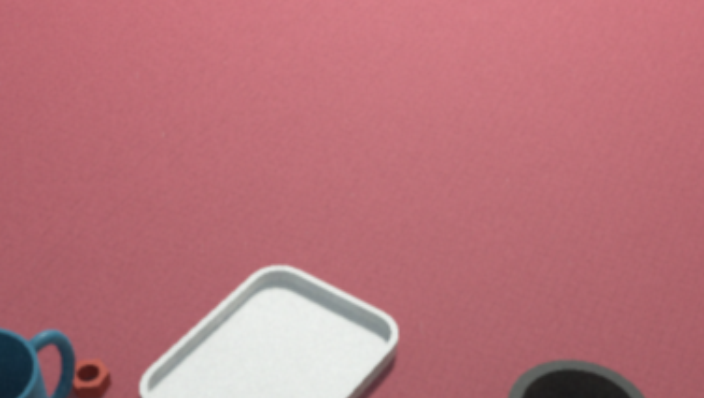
Which one is closer up, the tray at (269,370) or the surface at (555,161)? Return JSON.
Answer: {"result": "tray at (269,370)"}
is the camera less than 0.6 m away from the surface at (370,370)
Return JSON.
Answer: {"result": false}
Judging from the image, how far is the tray at (269,370) from the surface at (370,370) (metres)? Return JSON.
Answer: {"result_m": 0.074}
quick check: the surface at (633,219) or the surface at (219,355) closer to cam? Return JSON.
Answer: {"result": "surface at (219,355)"}
what depth is the surface at (583,42) at
Use metres. Return JSON.
Answer: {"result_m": 1.140}
Work out how far the surface at (56,172) is from the camera's viewpoint. Use metres. Return JSON.
Answer: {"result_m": 0.964}
